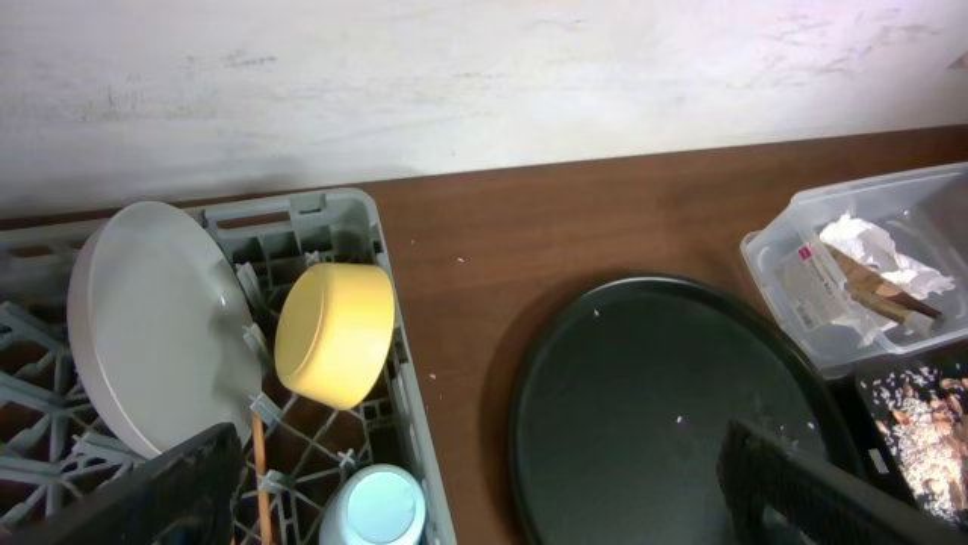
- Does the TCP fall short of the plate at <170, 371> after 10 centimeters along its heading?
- Yes
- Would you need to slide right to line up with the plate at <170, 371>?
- No
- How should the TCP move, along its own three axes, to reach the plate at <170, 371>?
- 21.6 centimeters to the left, 13.6 centimeters down, 20.0 centimeters forward
